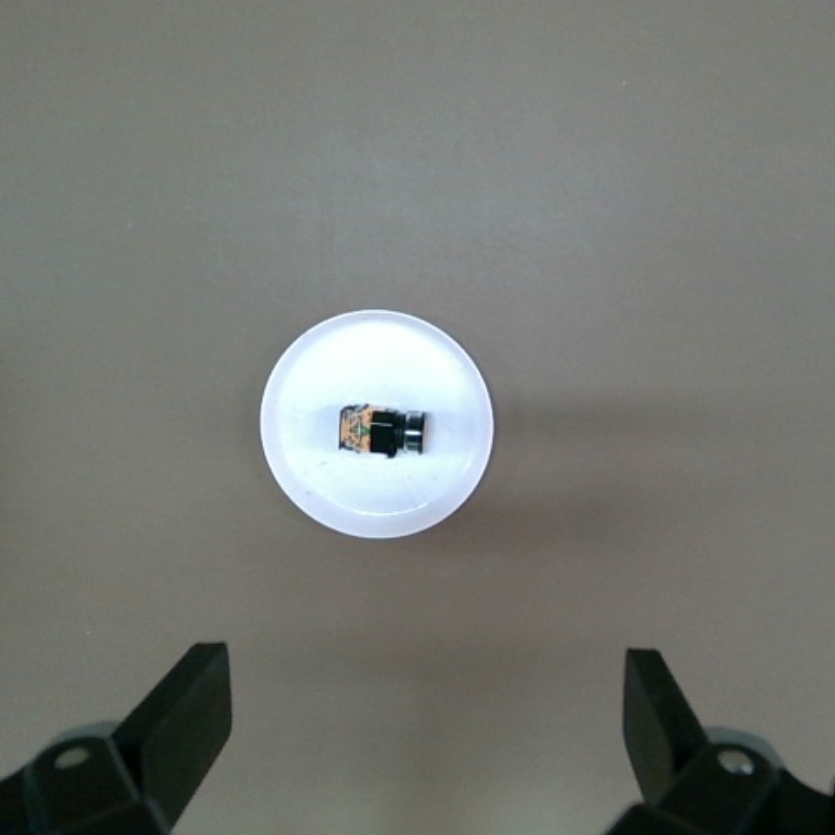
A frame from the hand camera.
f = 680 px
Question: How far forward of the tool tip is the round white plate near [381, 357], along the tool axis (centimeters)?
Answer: 38.2 cm

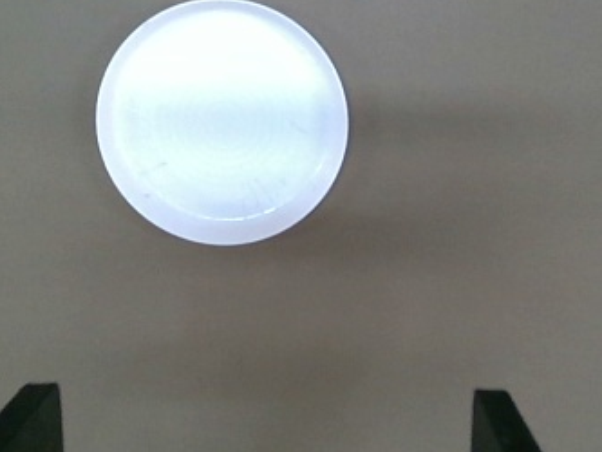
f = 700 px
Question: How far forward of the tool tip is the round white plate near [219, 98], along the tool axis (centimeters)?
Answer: 36.7 cm

